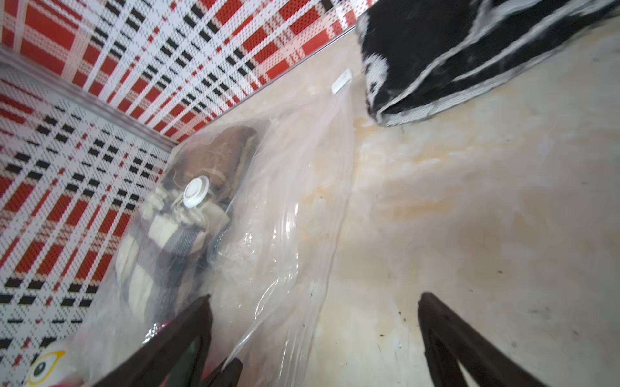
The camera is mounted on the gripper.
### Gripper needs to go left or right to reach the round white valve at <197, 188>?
Left

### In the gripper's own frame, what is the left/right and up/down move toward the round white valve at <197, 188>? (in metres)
0.195 meters left / 0.072 meters down

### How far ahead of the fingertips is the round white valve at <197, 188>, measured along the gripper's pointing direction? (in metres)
0.264 meters

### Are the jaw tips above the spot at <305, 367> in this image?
Yes

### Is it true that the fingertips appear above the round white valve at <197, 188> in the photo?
No

